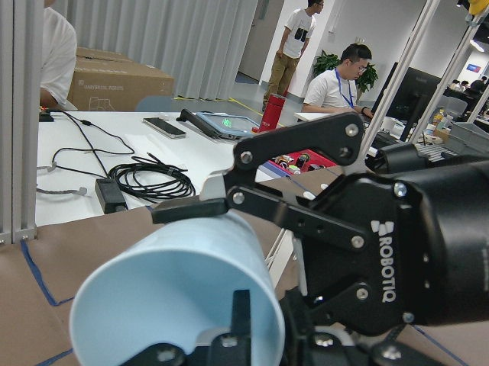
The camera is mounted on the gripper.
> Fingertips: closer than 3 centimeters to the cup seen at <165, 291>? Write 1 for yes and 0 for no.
0
